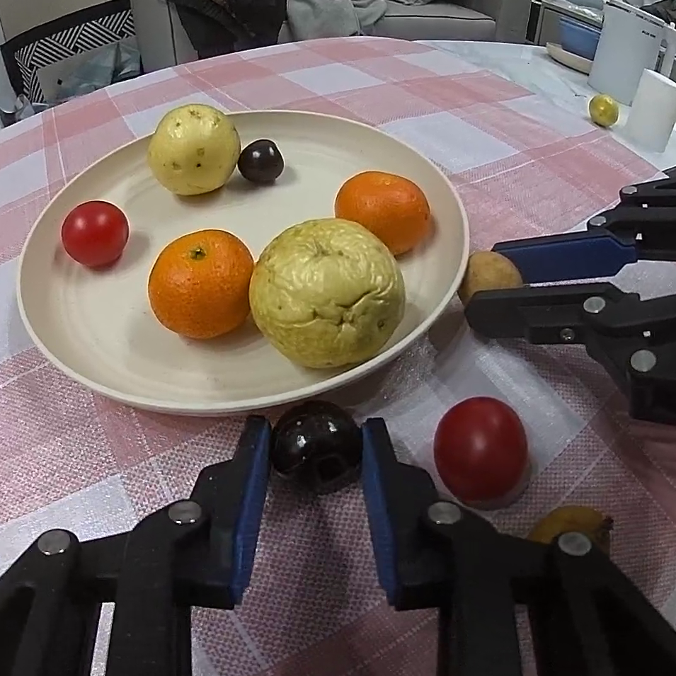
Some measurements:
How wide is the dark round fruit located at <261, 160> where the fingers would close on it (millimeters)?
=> 24 millimeters
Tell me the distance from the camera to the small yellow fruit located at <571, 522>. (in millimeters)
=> 101 millimeters
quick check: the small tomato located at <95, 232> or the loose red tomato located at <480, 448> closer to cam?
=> the loose red tomato
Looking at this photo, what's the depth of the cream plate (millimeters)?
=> 158 millimeters
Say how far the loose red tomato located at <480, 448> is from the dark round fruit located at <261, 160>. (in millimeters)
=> 174 millimeters
